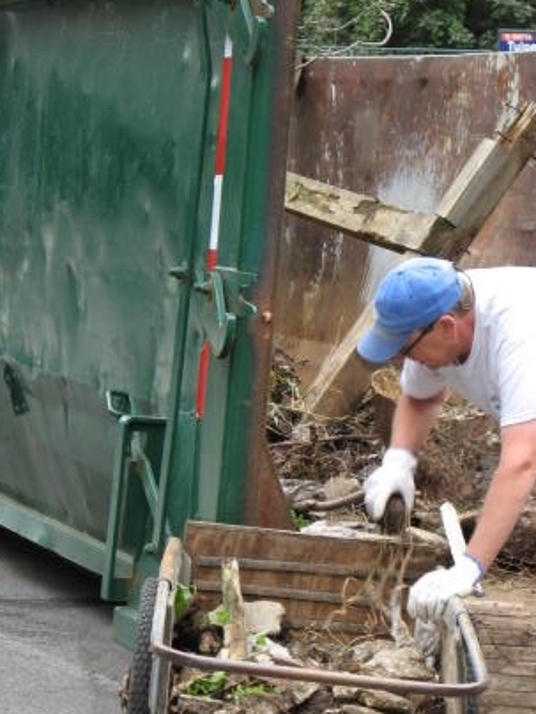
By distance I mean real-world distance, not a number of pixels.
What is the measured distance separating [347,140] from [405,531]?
368 centimetres

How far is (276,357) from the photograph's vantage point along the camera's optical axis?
26.9 feet

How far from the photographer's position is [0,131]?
723cm

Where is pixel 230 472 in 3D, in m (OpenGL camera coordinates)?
(-0.11, -0.35, -5.58)

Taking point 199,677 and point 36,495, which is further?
point 36,495

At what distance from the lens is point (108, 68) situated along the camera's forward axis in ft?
21.1

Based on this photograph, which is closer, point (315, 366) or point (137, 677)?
point (137, 677)

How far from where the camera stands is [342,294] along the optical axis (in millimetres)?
8344

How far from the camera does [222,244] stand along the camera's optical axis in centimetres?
561

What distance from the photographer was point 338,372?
292 inches

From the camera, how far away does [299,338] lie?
854 cm

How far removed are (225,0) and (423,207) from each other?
2478mm

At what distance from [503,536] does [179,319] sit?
184 centimetres

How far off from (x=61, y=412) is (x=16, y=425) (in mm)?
522

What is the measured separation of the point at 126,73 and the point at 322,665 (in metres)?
2.39

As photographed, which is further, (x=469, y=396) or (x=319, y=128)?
(x=319, y=128)

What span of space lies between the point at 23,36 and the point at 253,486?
7.74 feet

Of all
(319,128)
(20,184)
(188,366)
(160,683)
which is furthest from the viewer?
(319,128)

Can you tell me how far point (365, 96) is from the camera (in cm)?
841

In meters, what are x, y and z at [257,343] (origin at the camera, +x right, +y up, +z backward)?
(-0.03, 0.04, -5.55)

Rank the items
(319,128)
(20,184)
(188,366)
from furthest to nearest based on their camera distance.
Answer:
(319,128), (20,184), (188,366)

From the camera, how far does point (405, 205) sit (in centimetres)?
799

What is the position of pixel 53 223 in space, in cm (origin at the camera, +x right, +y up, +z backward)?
(-79, 50, -682)
